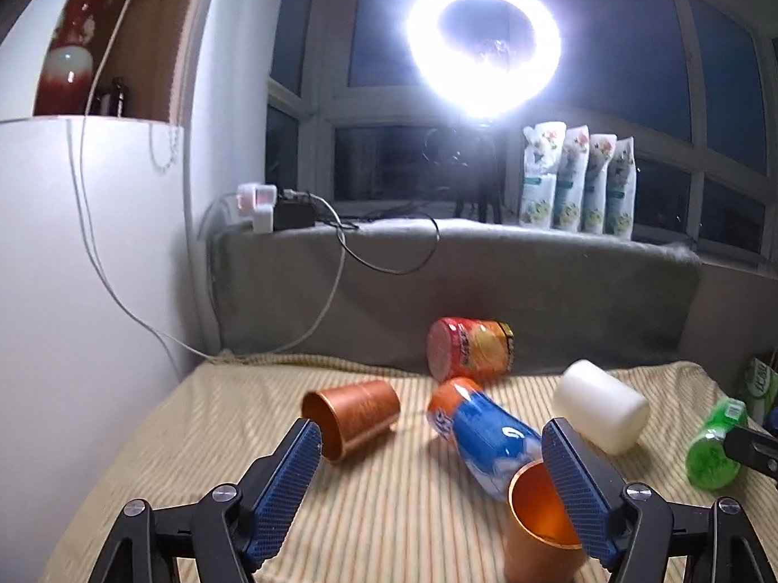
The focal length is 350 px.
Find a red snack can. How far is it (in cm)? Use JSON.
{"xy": [469, 349], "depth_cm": 42.6}
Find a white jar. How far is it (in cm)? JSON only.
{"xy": [601, 413], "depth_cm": 30.8}
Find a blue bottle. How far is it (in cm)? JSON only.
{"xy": [486, 440], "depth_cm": 27.1}
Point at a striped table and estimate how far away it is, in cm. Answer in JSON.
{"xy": [382, 547], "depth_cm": 22.5}
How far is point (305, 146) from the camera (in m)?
1.030
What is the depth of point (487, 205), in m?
0.550
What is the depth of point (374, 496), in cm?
27.5
